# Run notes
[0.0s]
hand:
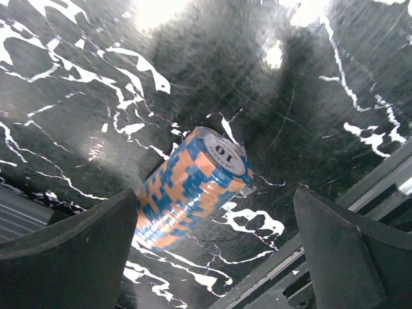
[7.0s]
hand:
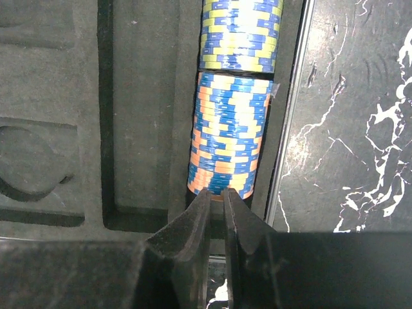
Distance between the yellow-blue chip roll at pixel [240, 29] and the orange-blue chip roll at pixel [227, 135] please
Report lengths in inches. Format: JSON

{"answer_in": 1.9}

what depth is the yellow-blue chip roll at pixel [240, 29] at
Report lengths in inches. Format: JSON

{"answer_in": 4.9}

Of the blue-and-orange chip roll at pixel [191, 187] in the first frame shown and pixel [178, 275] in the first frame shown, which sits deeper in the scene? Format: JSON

{"answer": "pixel [178, 275] in the first frame shown"}

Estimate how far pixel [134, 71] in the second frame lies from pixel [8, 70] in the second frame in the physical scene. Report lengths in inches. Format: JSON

{"answer_in": 2.5}

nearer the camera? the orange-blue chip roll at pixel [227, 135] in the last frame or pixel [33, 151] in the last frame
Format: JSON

{"answer": "orange-blue chip roll at pixel [227, 135] in the last frame"}

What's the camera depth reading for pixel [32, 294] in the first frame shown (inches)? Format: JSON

{"answer_in": 2.6}

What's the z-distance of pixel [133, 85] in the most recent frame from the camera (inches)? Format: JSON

{"answer_in": 6.8}

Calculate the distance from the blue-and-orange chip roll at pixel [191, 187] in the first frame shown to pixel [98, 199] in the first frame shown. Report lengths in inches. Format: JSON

{"answer_in": 3.6}

